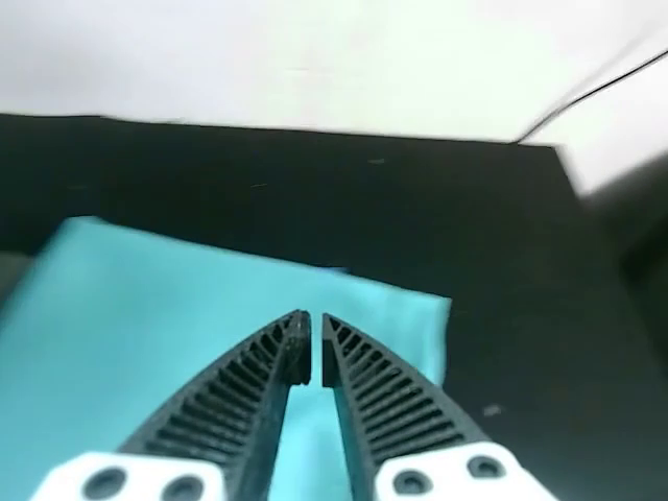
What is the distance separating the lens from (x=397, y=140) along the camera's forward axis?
40.8 cm

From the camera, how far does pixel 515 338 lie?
34.0 cm

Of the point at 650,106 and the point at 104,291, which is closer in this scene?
the point at 104,291

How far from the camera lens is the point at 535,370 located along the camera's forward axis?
333mm

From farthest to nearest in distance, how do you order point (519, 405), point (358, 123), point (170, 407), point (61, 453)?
point (358, 123), point (519, 405), point (61, 453), point (170, 407)

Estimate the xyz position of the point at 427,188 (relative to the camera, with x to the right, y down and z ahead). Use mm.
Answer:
(64, -52, 390)

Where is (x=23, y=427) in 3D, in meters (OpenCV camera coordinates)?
(-0.158, 0.086, 0.228)

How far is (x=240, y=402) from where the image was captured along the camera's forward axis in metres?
0.10

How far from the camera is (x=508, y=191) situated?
0.42 m

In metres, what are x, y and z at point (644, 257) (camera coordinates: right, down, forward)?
(0.312, 0.007, 0.501)

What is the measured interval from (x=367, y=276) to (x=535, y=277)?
5.66 inches

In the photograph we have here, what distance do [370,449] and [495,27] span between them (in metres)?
0.39

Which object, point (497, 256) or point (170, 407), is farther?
point (497, 256)

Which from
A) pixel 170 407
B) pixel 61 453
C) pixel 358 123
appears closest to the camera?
pixel 170 407

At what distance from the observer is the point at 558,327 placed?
359 mm

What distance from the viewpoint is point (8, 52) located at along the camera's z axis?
0.32 metres

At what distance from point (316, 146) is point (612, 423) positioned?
296 millimetres

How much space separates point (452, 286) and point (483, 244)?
5.3 cm

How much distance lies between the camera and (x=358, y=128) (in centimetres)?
43.9

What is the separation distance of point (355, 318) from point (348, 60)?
0.22m

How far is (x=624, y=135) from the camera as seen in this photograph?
0.50 m

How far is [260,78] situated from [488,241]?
22.7cm

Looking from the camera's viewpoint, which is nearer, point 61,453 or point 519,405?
point 61,453
